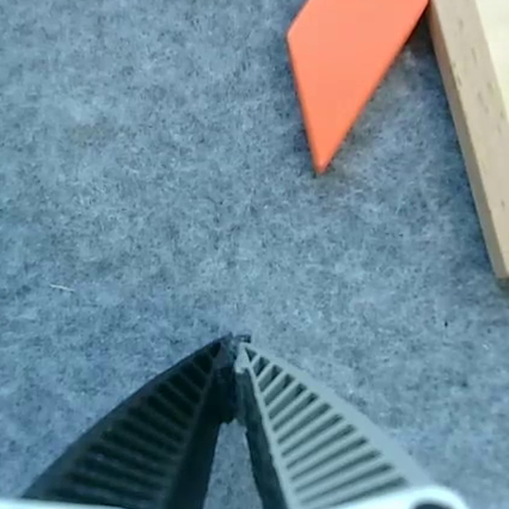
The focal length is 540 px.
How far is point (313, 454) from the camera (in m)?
0.088
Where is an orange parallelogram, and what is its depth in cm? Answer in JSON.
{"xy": [351, 29], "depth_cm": 12.6}
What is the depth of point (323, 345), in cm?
13.1
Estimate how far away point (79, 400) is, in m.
0.137
